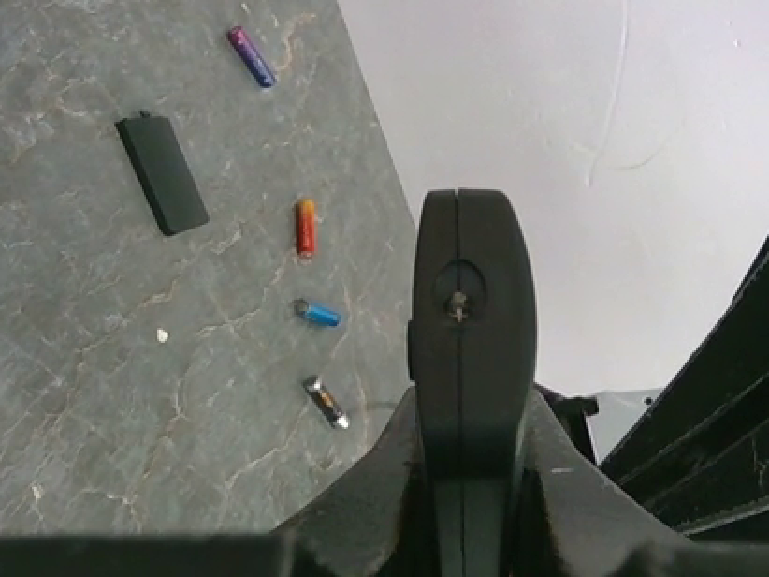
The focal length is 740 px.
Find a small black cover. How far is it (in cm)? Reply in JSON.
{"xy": [163, 173], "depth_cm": 35.5}
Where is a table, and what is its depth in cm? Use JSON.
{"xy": [12, 330], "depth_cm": 25.1}
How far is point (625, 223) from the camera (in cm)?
79.3
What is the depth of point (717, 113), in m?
0.754
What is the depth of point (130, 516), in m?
0.279
